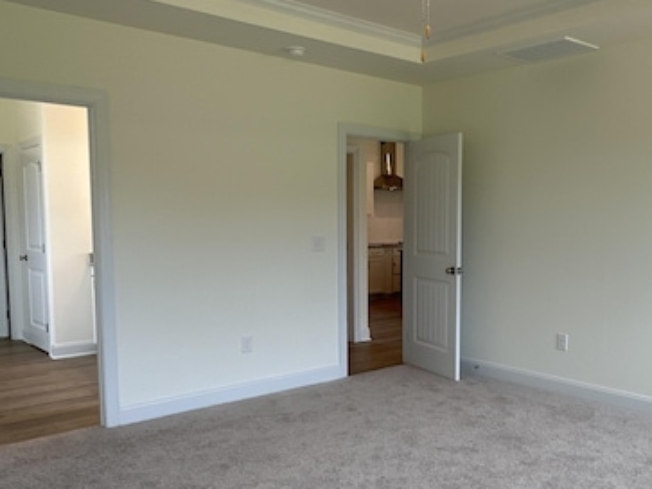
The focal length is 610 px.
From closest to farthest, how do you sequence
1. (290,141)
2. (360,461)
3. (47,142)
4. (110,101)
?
(360,461)
(110,101)
(290,141)
(47,142)

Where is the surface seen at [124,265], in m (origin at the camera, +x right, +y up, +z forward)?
(-1.30, -0.14, 4.23)

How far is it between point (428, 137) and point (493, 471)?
316 centimetres

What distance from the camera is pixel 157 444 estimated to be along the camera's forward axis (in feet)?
12.5

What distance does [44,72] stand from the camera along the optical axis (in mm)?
3927

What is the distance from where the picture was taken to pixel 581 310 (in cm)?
440

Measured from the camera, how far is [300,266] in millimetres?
5027

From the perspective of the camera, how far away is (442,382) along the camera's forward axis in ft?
16.4

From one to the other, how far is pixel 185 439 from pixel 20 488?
91 centimetres

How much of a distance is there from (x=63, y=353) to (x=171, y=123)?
3.12 metres

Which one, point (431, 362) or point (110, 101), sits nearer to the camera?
point (110, 101)

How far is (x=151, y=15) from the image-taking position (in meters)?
3.92

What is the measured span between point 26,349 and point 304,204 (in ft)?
11.9

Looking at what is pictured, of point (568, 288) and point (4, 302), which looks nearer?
point (568, 288)

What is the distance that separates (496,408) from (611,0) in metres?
2.78

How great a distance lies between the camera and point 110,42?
4.14 metres

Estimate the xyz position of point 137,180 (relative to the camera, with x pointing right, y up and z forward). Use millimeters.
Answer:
(-1221, 413, 4257)

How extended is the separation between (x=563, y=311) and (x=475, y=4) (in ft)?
7.58

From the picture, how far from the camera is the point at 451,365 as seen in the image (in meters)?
5.10

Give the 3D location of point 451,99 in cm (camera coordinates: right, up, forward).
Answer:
(114, 129, 544)

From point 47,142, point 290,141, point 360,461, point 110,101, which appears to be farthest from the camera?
point 47,142

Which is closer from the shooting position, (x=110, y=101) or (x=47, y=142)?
(x=110, y=101)

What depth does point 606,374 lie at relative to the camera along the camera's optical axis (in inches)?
167
